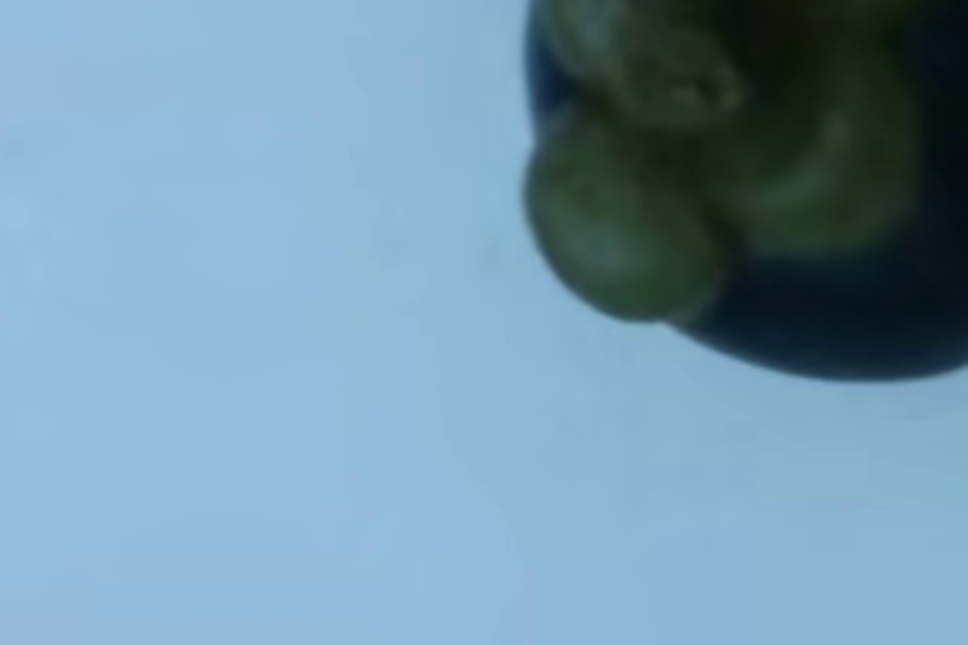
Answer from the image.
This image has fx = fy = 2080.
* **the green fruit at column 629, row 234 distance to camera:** 18 centimeters
